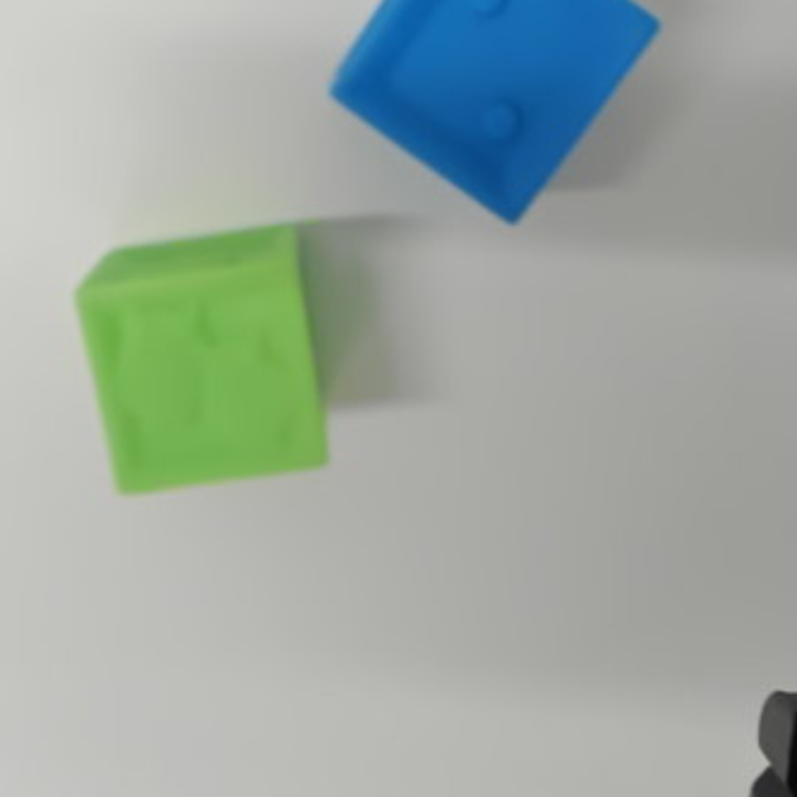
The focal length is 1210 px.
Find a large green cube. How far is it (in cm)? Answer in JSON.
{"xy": [198, 339], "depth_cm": 29.5}
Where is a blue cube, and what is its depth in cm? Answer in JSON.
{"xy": [498, 46], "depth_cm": 27.7}
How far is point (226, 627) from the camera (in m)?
0.373
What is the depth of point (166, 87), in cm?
32.8
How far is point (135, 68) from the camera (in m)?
0.326
